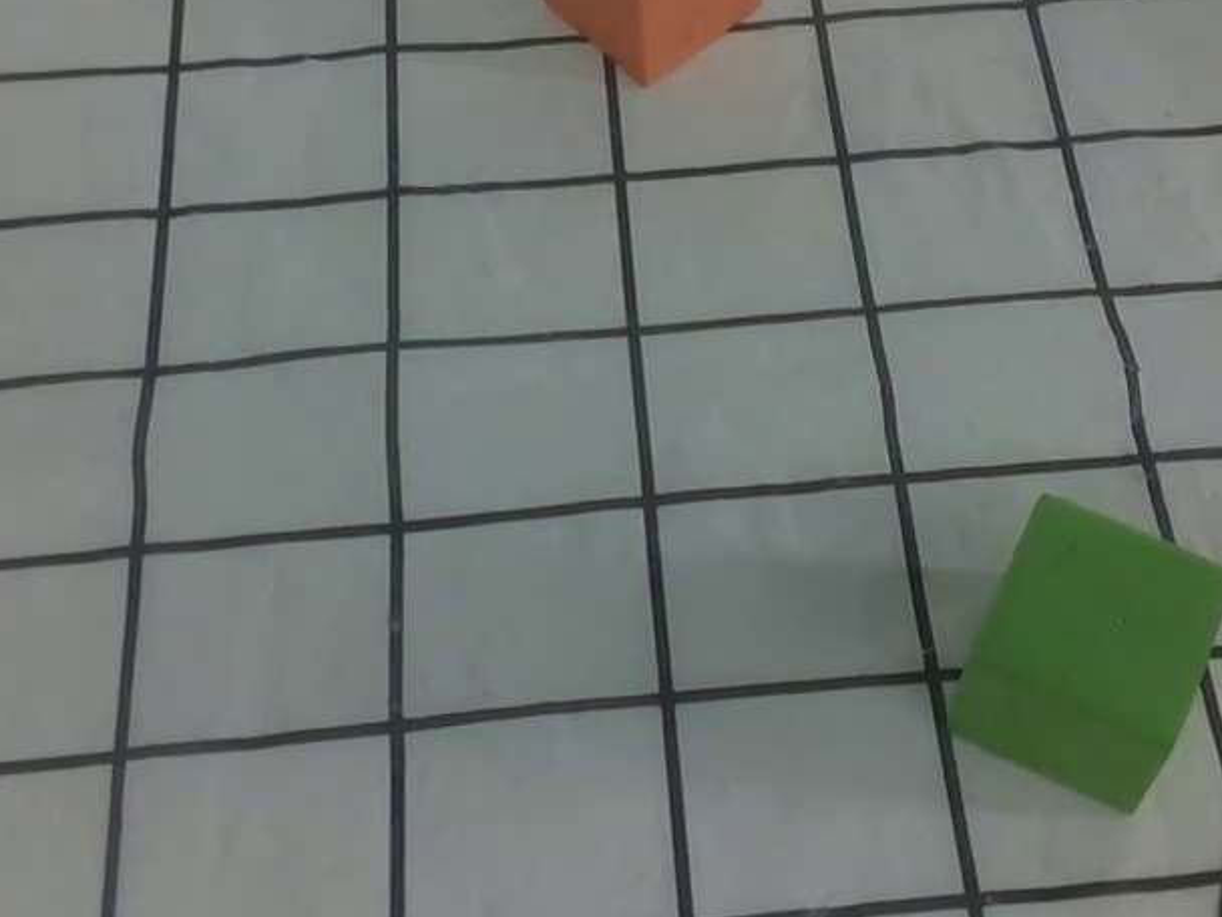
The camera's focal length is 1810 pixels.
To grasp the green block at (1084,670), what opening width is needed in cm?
3.5 cm
